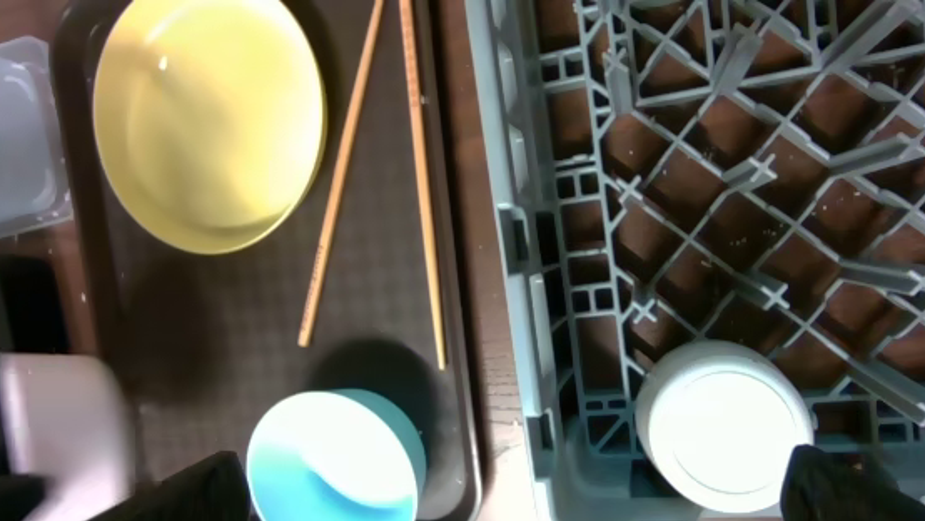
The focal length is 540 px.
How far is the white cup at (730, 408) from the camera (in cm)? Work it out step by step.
True size ≈ 5.9 cm
Edge pixels: (680, 493), (761, 356)
Size in pixels = √((761 − 680)² + (493 − 356)²) = 159 px
Depth = focal length × true size ÷ size in pixels = 540 × 5.9 ÷ 159 = 20.0 cm
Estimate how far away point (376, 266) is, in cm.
36.1
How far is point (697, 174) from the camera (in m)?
0.304
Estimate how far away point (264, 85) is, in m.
0.363
